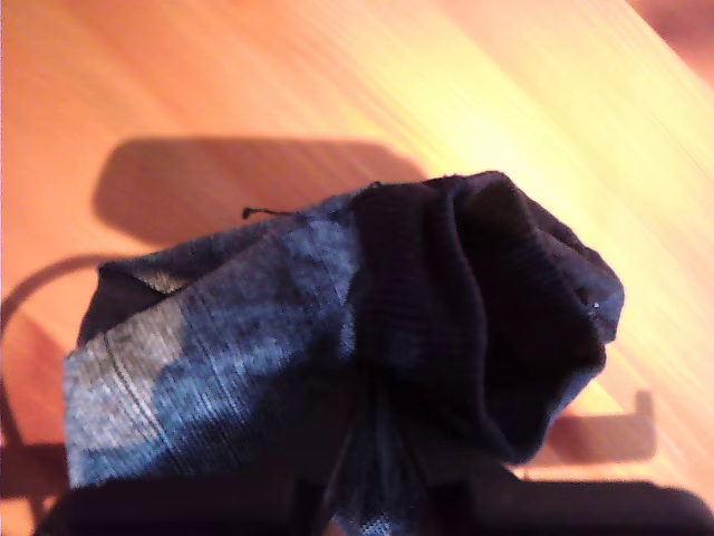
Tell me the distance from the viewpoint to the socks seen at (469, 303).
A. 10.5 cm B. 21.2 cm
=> A.
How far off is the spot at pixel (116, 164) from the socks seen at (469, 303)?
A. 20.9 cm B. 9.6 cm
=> B.
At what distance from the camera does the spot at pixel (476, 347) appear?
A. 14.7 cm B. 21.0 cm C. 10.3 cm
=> C.
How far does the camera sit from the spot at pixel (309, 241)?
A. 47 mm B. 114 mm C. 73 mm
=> B.
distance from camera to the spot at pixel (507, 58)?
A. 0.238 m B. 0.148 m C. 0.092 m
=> B.
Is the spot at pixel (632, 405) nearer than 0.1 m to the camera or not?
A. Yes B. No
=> B.
